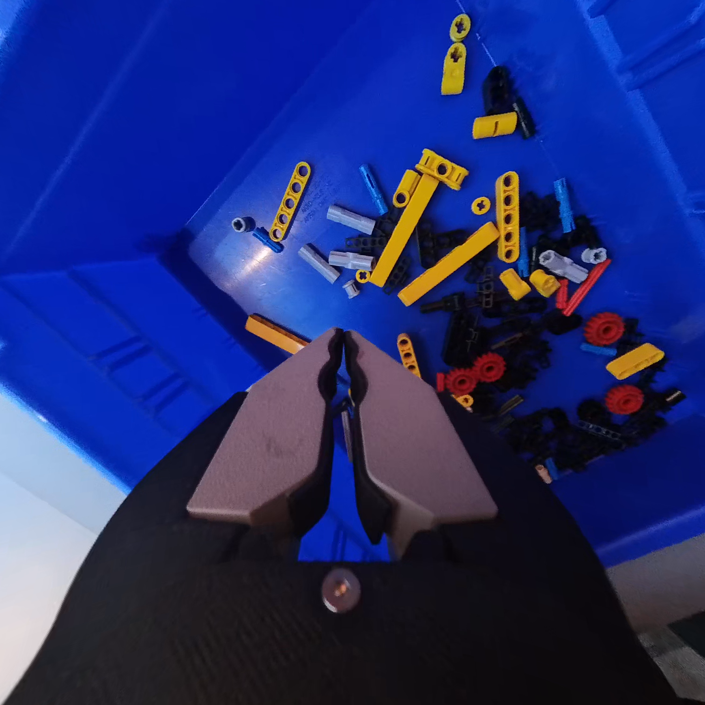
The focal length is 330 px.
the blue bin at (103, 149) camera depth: 0.105m.
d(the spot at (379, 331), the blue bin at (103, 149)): 0.137m.
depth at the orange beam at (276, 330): 0.186m.
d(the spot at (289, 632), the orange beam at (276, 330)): 0.155m.
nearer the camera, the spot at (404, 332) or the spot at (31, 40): The spot at (31, 40).
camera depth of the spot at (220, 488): 0.067m.
